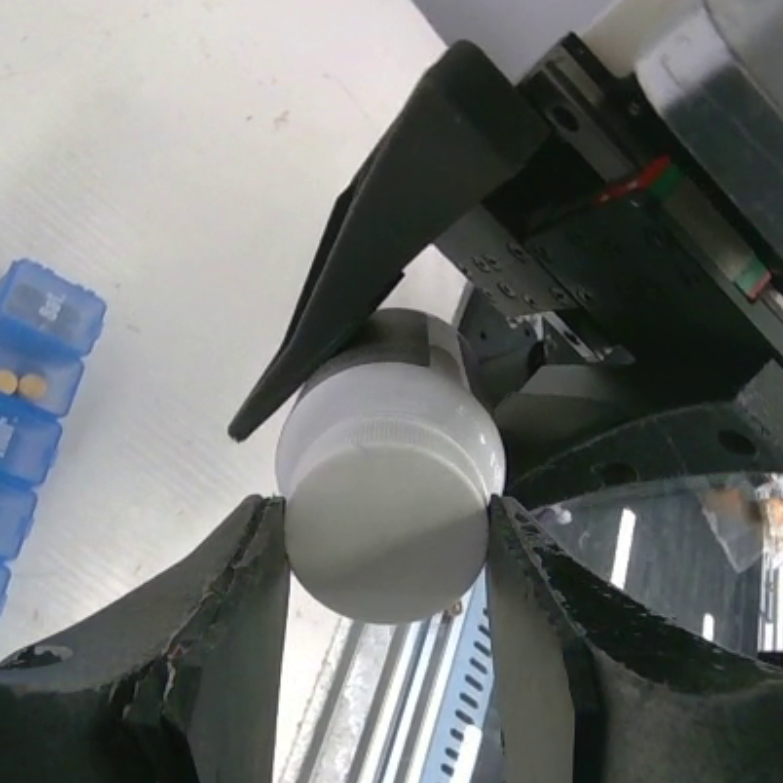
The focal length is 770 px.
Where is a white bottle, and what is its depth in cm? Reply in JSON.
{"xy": [392, 460], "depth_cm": 13.5}
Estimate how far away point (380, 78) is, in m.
0.517
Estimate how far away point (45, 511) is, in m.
0.303
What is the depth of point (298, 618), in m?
0.377
